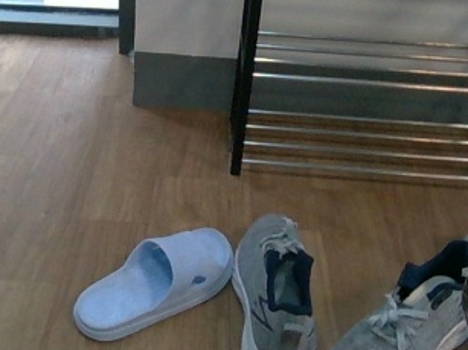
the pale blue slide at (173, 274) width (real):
0.092 m
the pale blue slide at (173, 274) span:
0.212 m
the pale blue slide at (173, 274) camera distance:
0.720 m
